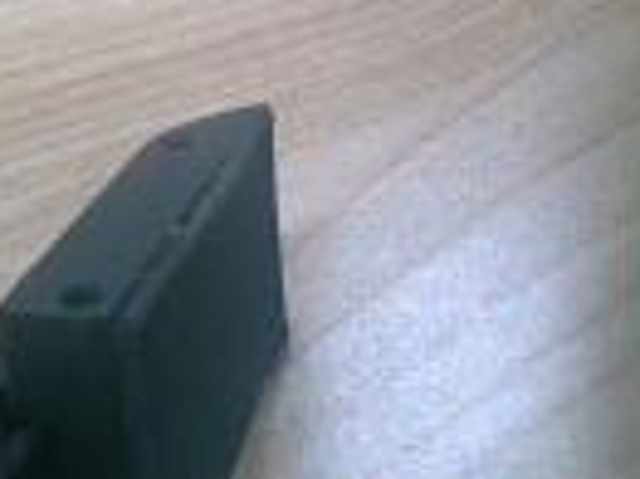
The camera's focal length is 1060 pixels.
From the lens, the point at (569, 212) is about 11 cm away.
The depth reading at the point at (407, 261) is 11 cm.
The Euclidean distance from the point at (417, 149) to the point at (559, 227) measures 2 cm.
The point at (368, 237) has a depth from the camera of 11 cm.
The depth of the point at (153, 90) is 12 cm.
